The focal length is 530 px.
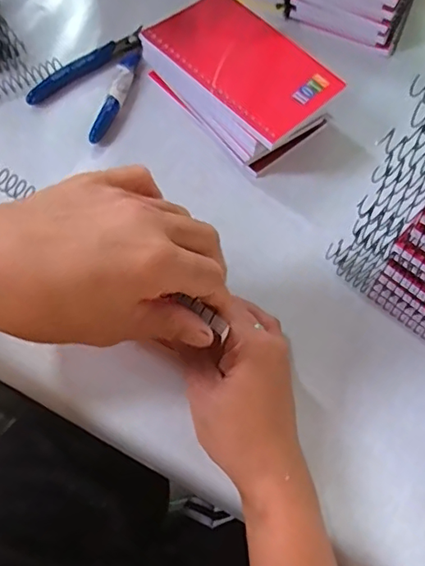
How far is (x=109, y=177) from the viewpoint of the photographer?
255 mm

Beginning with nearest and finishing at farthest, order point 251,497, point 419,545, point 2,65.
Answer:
point 251,497
point 419,545
point 2,65

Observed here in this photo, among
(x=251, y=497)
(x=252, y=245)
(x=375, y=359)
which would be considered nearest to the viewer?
(x=251, y=497)

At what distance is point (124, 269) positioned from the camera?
0.700 feet

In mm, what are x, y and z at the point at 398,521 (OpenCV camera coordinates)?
(110, 141, 303)

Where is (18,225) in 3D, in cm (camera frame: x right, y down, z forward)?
(-7.8, -2.3, 21.4)

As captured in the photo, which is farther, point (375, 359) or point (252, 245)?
point (252, 245)

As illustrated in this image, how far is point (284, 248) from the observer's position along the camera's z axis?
0.383 meters

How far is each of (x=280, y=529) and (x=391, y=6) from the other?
0.408 metres

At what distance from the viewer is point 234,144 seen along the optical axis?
38.5 cm

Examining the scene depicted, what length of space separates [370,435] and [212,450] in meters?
0.109

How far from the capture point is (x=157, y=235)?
22.5cm

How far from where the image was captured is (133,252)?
0.710 ft

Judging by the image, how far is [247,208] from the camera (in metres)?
0.400

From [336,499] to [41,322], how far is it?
0.681 feet

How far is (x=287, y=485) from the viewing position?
0.883ft

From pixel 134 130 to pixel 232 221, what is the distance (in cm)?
11.3

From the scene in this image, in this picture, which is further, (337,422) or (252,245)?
(252,245)

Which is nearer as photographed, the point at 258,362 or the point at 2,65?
the point at 258,362

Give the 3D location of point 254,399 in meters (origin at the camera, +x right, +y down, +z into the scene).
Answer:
(0.022, 0.062, 0.275)

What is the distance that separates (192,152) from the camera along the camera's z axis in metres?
0.419

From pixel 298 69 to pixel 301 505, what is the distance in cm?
29.8

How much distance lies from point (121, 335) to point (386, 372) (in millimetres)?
194
